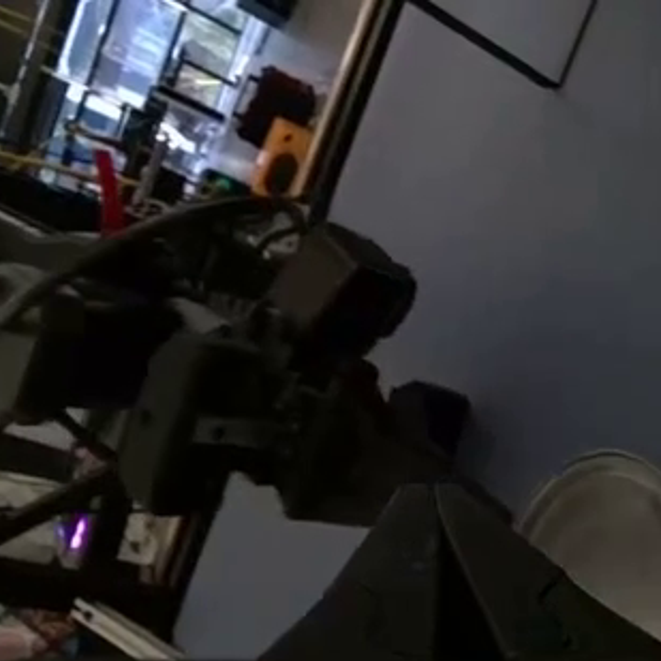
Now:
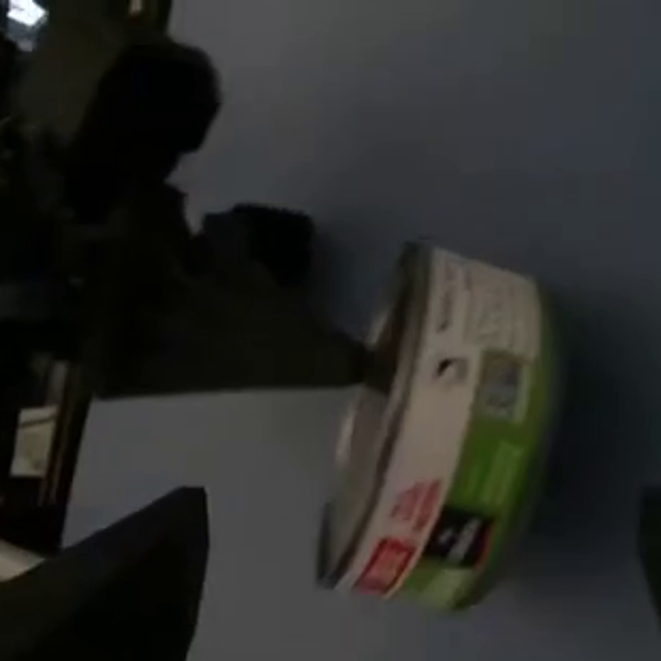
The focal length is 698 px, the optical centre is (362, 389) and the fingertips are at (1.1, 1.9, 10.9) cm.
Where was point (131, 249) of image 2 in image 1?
[337, 407]
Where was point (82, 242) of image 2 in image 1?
[297, 396]
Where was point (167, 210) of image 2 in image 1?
[367, 382]
